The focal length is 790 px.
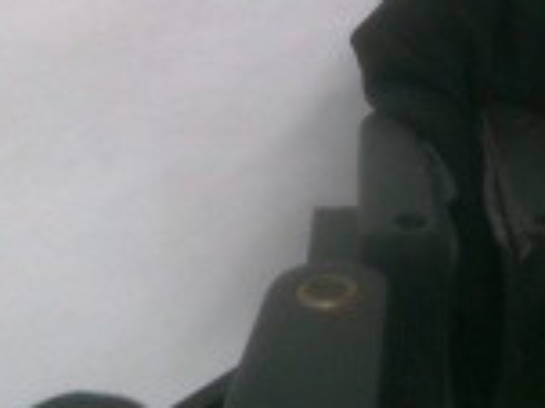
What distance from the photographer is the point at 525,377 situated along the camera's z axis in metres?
0.081

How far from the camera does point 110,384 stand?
14.7 cm

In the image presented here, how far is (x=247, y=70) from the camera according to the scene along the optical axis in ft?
0.465

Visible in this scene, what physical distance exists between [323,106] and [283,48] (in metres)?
0.013

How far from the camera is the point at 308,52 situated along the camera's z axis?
142 millimetres

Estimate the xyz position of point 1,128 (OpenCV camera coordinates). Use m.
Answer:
(-0.046, -0.013, 0.140)

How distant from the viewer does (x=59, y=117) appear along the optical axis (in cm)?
14.1

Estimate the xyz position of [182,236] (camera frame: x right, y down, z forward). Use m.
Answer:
(-0.015, 0.005, 0.144)

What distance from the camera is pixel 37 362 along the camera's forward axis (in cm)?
14.5

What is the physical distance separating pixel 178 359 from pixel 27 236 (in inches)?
1.34

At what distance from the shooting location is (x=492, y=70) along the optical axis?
0.422 ft

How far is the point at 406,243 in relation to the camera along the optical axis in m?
0.082

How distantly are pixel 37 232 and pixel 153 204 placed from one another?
0.020 meters

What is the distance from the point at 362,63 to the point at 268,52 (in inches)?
0.90

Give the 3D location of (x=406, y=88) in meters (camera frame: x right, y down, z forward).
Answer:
(0.021, -0.018, 0.120)

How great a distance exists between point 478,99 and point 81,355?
0.269 feet

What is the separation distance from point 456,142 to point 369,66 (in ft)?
0.068

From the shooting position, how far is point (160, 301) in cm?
14.5
